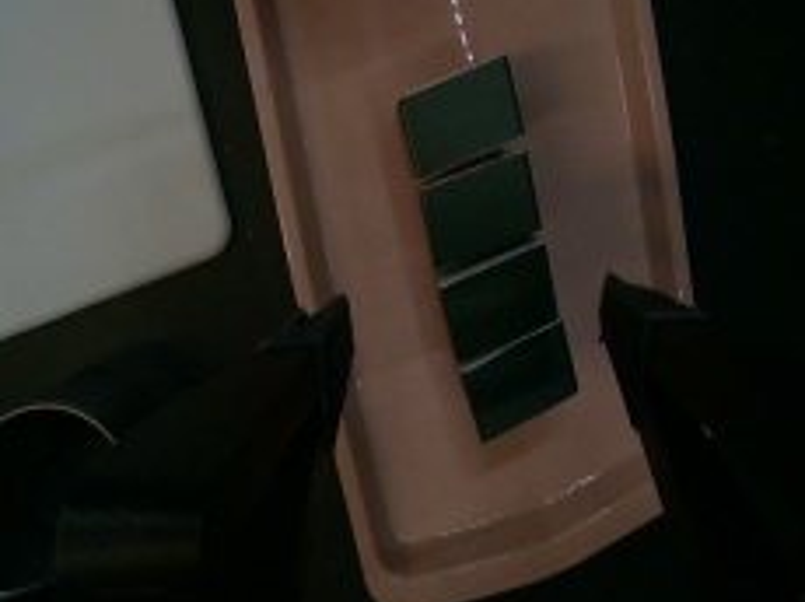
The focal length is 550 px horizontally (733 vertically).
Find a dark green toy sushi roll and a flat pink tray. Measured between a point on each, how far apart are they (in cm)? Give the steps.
Dark green toy sushi roll: at (484, 257), depth ≈ 20.0 cm
Flat pink tray: at (313, 54), depth ≈ 21.3 cm
Difference across the image ≈ 8.9 cm
Depth difference = 21.3 − 20.0 = 1.3 cm
Straight-line distance = √(difference across the image² + depth difference²) = √(8.9² + 1.3²) = 9.0 cm
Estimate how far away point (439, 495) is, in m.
0.232
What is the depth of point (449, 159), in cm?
19.9
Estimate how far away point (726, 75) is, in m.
0.241
